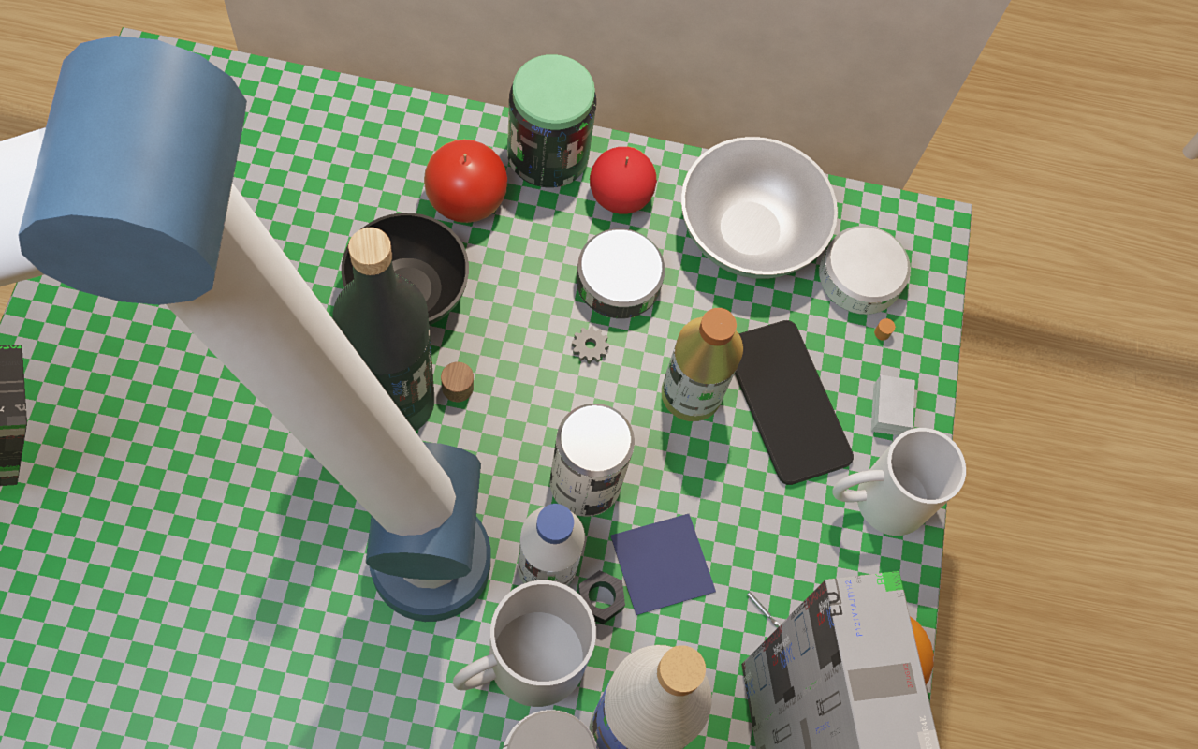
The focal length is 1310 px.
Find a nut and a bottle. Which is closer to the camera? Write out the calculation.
Nut: at (609, 584), depth ≈ 116.0 cm
Bottle: at (388, 326), depth ≈ 102.4 cm
Depths: 102.4 < 116.0
Closer: bottle
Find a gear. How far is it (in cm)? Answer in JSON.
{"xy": [587, 351], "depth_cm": 125.6}
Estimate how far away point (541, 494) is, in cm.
120.5
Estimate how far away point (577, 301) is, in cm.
128.5
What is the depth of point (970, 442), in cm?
201.2
